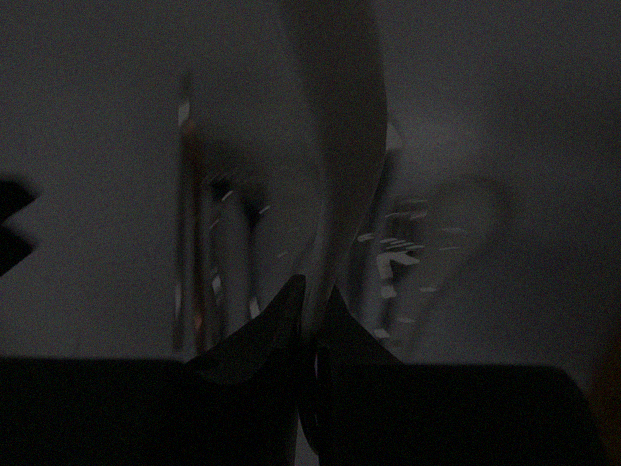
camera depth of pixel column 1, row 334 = 0.51 meters
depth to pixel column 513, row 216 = 0.24 meters
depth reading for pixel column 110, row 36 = 0.34 meters
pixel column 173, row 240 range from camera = 0.35 meters
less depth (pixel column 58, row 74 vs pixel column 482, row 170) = pixel column 482, row 170
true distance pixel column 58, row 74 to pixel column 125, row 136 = 0.09 meters
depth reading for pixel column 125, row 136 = 0.36 meters
